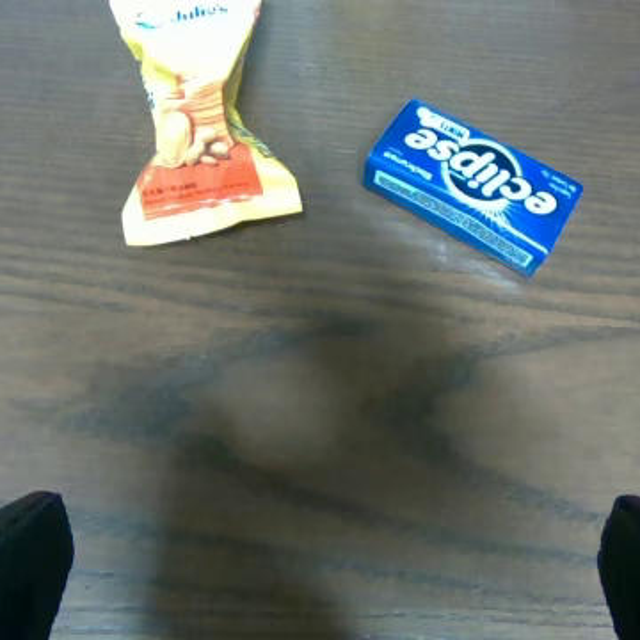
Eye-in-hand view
distance camera the yellow-orange snack packet
(A) 11.5 centimeters
(B) 38.6 centimeters
(C) 70.8 centimeters
(D) 21.0 centimeters
-> (D) 21.0 centimeters
How much up or down, in gripper terms, separates the jaws' aim from the blue Eclipse gum box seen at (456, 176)?
(A) 2.6 centimeters up
(B) 2.6 centimeters down
-> (A) 2.6 centimeters up
To center the yellow-orange snack packet on the gripper's axis, what sideways and vertical motion is required?
(A) 4.2 centimeters to the right; 2.4 centimeters down
(B) 4.2 centimeters to the left; 2.4 centimeters down
(C) 4.2 centimeters to the left; 2.4 centimeters up
(D) 4.2 centimeters to the right; 2.4 centimeters up
-> (C) 4.2 centimeters to the left; 2.4 centimeters up
How far do I shift left or right to line up with the blue Eclipse gum box?
(A) 4.7 centimeters to the right
(B) 4.7 centimeters to the left
-> (A) 4.7 centimeters to the right
